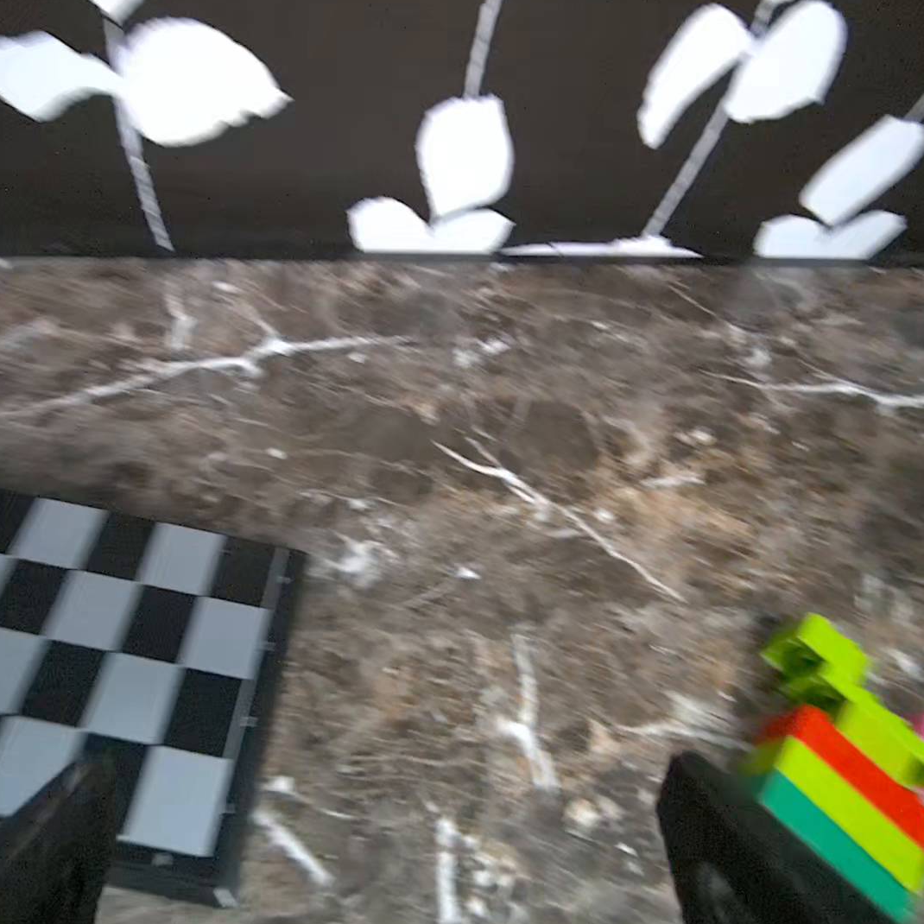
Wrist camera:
what correction lines the end effector up with the long lime brick seen at column 798, row 806? horizontal and vertical
[1] 0.192 meters right / 0.167 meters up
[2] 0.192 meters left / 0.167 meters up
[3] 0.192 meters left / 0.167 meters down
[4] 0.192 meters right / 0.167 meters down
[4]
By how much should the gripper move forward to bring its tips level with the long lime brick seen at column 798, row 806?
[1] 0.051 meters
[2] 0.105 meters
[2]
